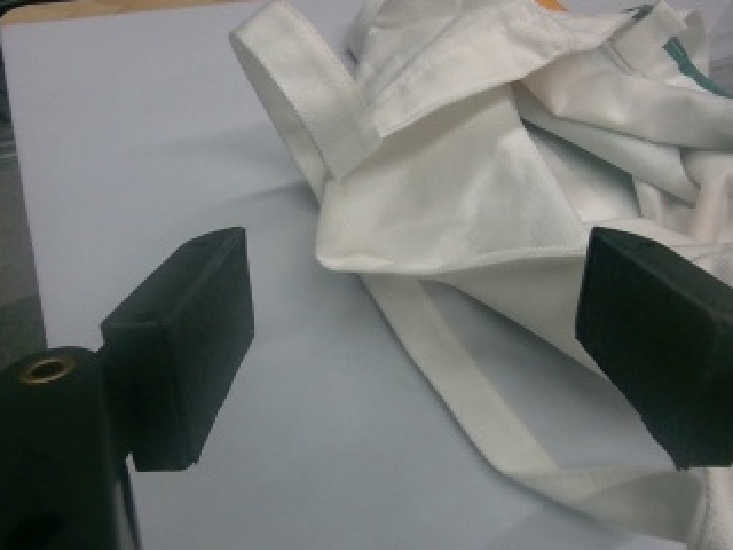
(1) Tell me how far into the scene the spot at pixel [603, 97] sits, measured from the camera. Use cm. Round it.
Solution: ~28 cm
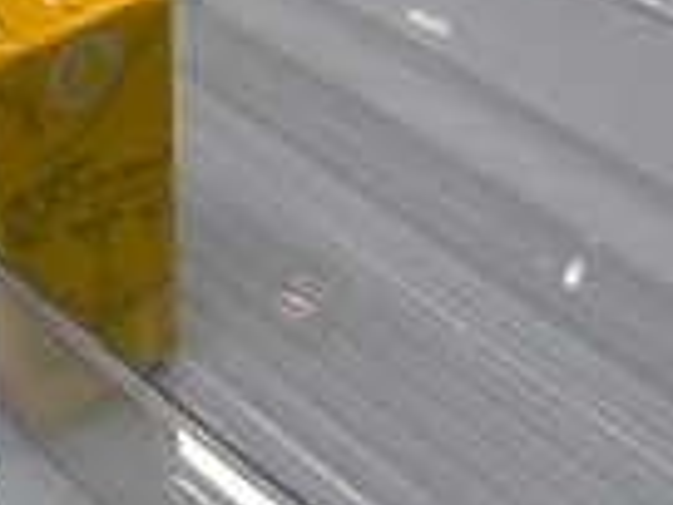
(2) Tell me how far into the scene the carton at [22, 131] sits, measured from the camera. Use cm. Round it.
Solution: ~18 cm
